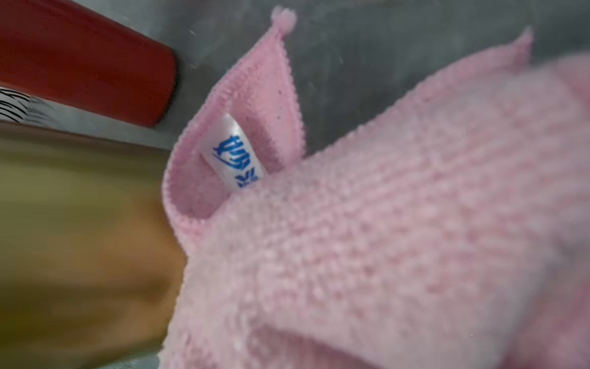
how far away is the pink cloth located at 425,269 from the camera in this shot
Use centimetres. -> Approximately 5.1 cm.
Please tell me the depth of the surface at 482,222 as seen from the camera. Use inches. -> Approximately 2.0 in.
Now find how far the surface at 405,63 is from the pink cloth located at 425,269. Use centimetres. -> Approximately 10.9 cm.
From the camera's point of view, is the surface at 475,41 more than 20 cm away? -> No.
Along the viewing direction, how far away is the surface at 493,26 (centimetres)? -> Approximately 12.1 cm.
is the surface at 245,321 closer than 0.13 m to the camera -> Yes.
